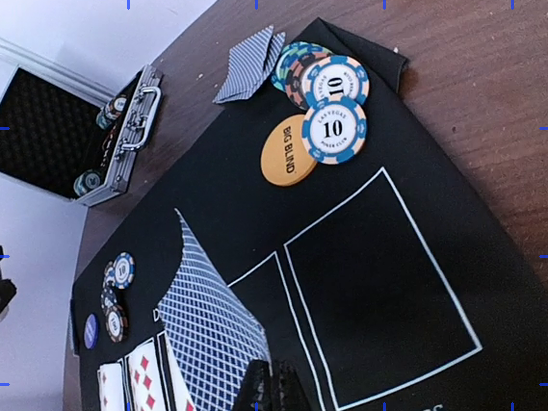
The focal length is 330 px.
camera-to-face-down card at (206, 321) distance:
111 mm
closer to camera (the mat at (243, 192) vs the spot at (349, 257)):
the spot at (349, 257)
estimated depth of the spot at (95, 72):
603 mm
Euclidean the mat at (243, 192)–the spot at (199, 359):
135 mm
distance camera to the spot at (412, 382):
110 mm
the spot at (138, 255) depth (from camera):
316 mm
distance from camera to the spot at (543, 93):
106 mm
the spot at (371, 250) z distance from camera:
146 mm
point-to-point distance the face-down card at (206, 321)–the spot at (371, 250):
80 mm
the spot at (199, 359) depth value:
105 mm
